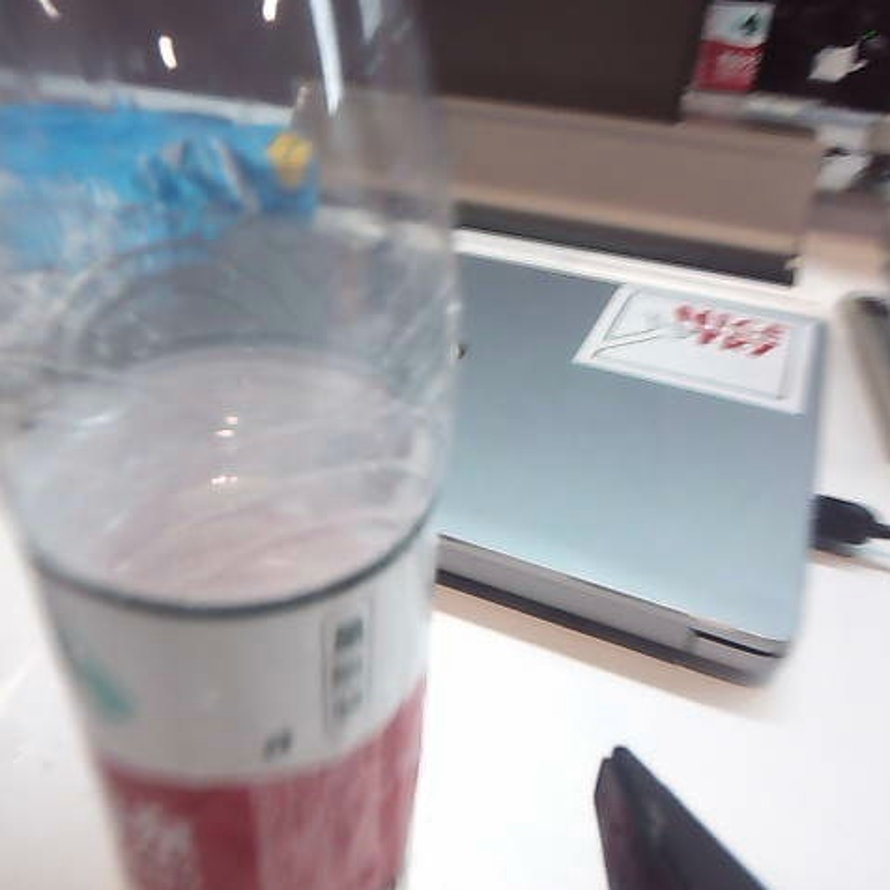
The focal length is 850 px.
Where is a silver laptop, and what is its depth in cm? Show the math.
Pixel: (629, 490)
Endpoints: (455, 443), (810, 496)
Size in the image = √((810 − 455)² + (496 − 443)²) = 359 px
True size ≈ 12.2 cm
Distance = focal length × true size / size in the image = 850 × 12.2 / 359 = 28.9 cm
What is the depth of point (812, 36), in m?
1.424
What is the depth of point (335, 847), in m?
0.147
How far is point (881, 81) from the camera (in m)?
1.386
